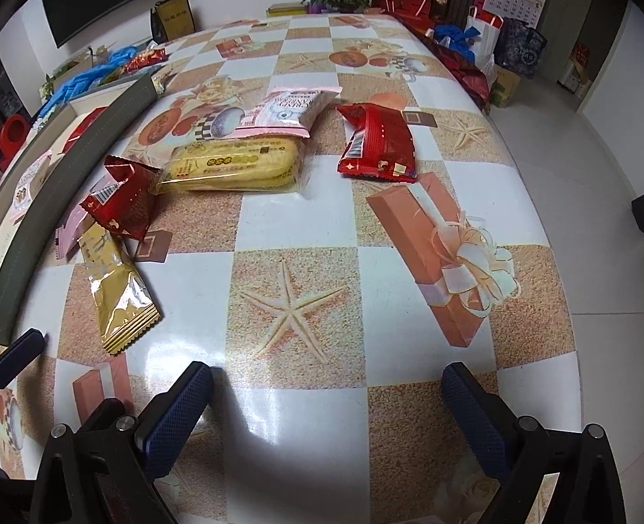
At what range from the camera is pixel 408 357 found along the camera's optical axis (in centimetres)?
10.7

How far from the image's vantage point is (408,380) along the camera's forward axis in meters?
0.102

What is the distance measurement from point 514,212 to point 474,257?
0.051 meters

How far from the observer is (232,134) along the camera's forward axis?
0.158m

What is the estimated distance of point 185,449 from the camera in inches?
3.49

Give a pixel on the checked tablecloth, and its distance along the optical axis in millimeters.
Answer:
(298, 450), 91 millimeters

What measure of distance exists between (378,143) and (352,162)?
18mm

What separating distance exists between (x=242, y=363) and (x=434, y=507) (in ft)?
0.348

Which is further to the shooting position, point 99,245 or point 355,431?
point 99,245

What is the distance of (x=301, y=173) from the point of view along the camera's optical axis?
0.500ft

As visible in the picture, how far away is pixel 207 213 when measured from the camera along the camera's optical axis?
14.2 cm

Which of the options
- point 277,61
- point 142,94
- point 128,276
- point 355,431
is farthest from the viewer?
point 277,61

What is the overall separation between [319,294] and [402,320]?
0.038m

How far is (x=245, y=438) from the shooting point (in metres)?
0.093

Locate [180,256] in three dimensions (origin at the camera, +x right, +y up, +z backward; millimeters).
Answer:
(-73, 4, -130)

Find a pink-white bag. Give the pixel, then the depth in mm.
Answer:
(289, 110), 155 mm

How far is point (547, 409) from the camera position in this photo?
8.7cm

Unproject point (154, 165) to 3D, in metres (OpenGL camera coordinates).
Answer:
(-0.120, 0.072, -0.164)

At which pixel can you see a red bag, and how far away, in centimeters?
(380, 142), 14.0 centimeters

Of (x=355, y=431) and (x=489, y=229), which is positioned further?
(x=489, y=229)

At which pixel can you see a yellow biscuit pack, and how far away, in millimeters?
(235,164), 140 millimeters
